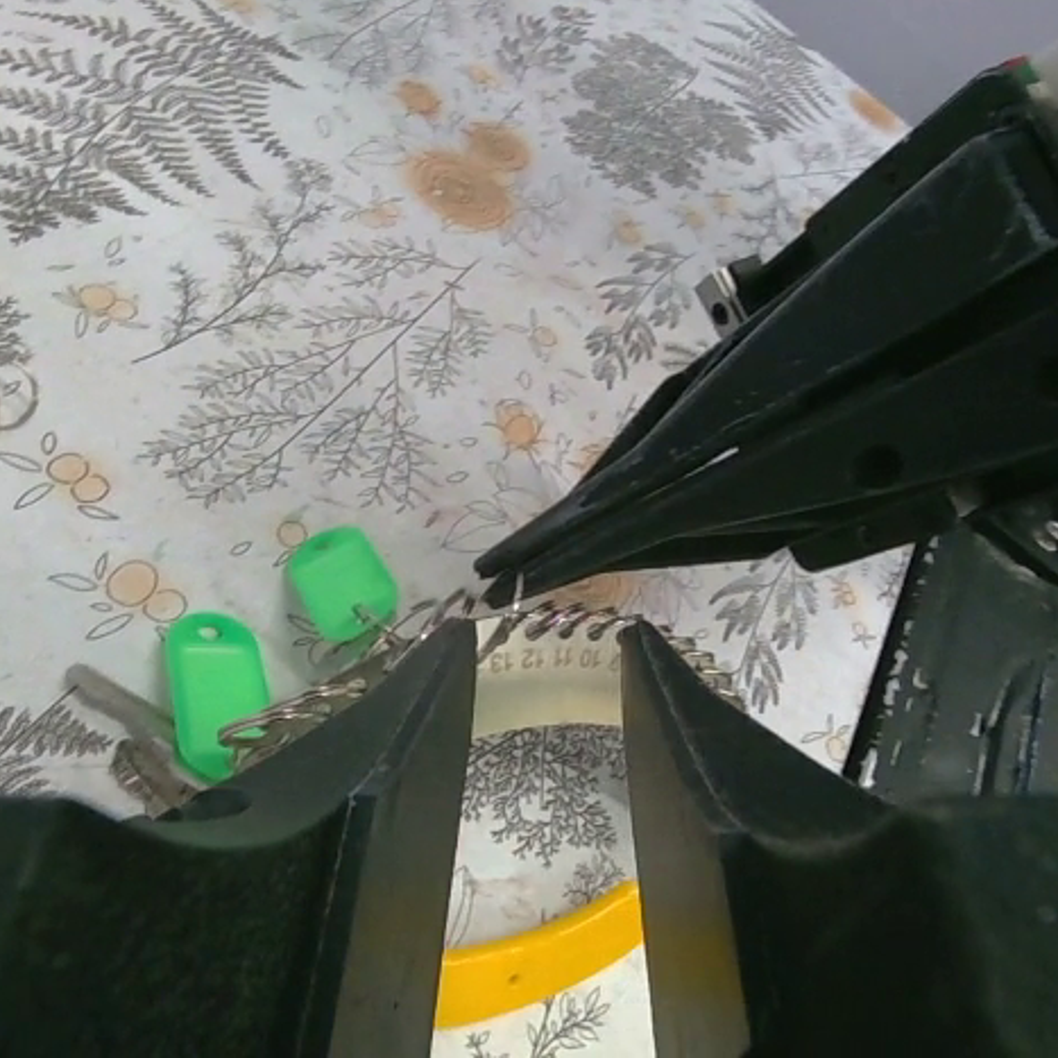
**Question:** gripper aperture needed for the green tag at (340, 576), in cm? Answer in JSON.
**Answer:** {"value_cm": 2.3}

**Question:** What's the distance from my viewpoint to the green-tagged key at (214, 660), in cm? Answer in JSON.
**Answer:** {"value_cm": 21.0}

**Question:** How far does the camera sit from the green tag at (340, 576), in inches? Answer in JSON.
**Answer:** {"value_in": 9.1}

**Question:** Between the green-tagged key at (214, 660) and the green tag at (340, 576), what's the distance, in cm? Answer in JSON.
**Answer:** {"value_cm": 3.8}

